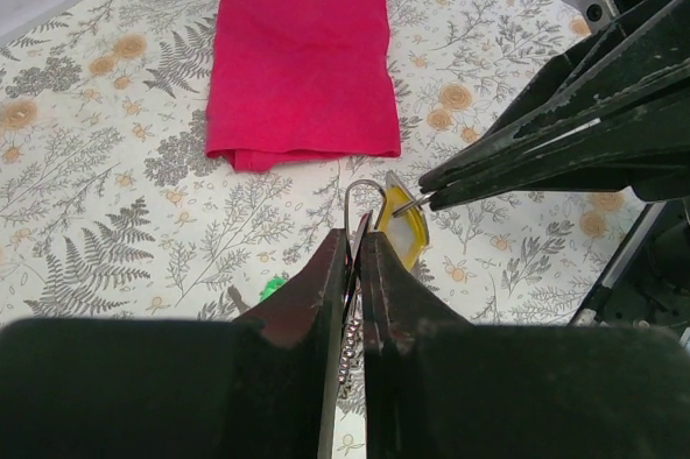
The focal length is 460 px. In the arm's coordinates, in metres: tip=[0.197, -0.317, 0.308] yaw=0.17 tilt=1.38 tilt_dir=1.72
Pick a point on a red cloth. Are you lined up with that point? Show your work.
Red cloth: pixel (302, 89)
Where the gripper would land, going straight down: (332, 363)
Gap right in the image ≈ -0.043 m
Gap up in the image ≈ 0.289 m
Image right, in the arm's axes = (cos(yaw), sin(yaw)) = (cos(0.17), sin(0.17)) = (0.986, 0.169)
Image up, in the arm's axes = (-sin(yaw), cos(yaw)) = (-0.169, 0.986)
Move = gap right × image right + gap up × image up = -0.043 × (0.986, 0.169) + 0.289 × (-0.169, 0.986) = (-0.091, 0.278) m
Target = tip + move = (0.197, -0.317) + (-0.091, 0.278) = (0.106, -0.039) m
Distance to move = √((-0.091)² + 0.278²) = 0.293 m
Lined up (within 0.02 m)? 0.293 ≥ 0.02, so no
